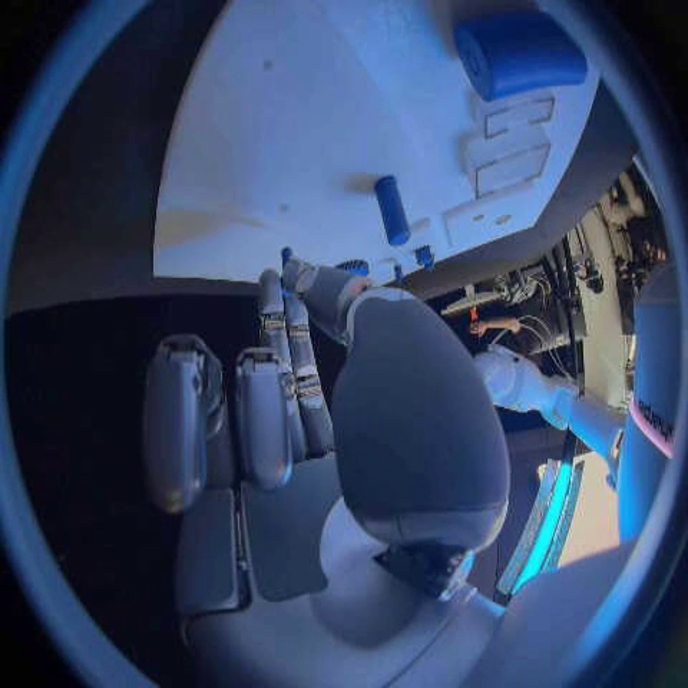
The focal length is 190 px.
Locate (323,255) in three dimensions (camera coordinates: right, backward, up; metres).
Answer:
(-0.020, -0.230, 0.087)

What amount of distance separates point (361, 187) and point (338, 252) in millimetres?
100

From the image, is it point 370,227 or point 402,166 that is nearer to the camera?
point 402,166

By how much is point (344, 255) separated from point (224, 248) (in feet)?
0.477

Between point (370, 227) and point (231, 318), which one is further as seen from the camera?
point (231, 318)

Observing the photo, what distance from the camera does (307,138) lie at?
86 millimetres

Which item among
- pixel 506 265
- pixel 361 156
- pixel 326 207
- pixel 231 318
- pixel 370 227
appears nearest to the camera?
pixel 361 156

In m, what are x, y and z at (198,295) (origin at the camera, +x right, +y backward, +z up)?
(-0.202, -0.231, 0.054)

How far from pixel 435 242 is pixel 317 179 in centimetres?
19.6

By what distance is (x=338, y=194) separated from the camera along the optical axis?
0.448 feet

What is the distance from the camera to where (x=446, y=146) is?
0.100 meters

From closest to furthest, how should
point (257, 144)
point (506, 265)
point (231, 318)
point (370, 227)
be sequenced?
point (257, 144), point (370, 227), point (231, 318), point (506, 265)

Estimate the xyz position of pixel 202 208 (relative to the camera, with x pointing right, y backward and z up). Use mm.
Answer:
(-96, -103, 76)

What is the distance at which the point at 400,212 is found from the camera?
113 millimetres

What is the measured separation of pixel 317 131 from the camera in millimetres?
83

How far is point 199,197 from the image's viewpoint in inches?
3.67

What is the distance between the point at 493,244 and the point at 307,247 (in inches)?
13.53

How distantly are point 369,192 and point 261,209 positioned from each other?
0.087 m

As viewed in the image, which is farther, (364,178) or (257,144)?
(364,178)

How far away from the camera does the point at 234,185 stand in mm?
98

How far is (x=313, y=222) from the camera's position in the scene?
165 millimetres

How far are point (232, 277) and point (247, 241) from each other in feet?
0.232

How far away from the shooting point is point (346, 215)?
16.5 centimetres
